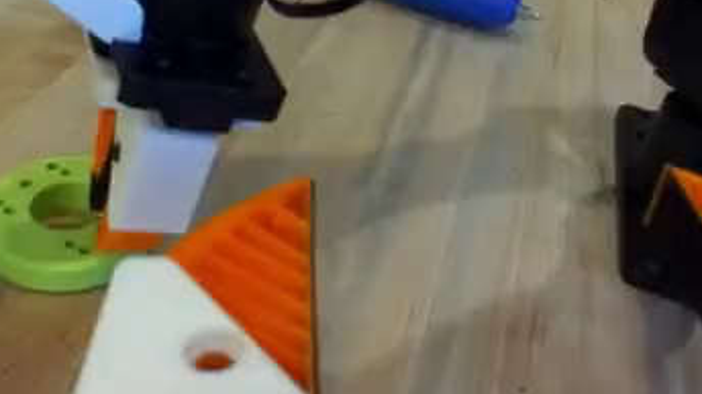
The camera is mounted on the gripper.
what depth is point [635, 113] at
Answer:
Roughly 57.3 cm.
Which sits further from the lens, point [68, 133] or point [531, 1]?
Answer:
Point [531, 1], by depth.
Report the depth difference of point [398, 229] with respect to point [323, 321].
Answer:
6.5 cm, approximately.
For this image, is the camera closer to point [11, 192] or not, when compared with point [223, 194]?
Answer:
Yep
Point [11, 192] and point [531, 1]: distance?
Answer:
~54.3 cm
